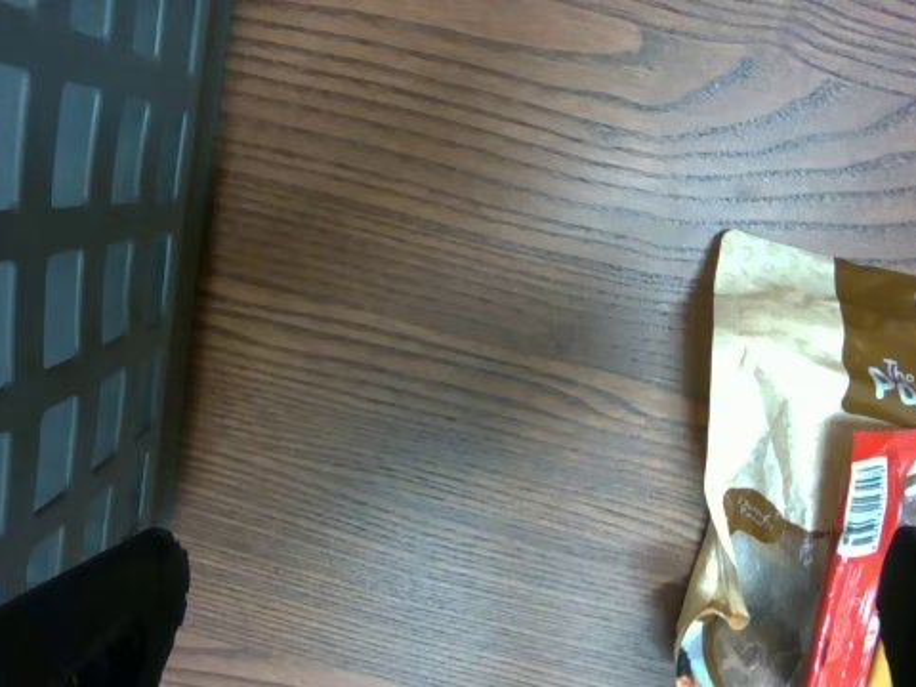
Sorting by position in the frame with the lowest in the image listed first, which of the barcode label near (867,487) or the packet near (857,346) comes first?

The barcode label

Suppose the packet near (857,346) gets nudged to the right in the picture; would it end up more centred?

No

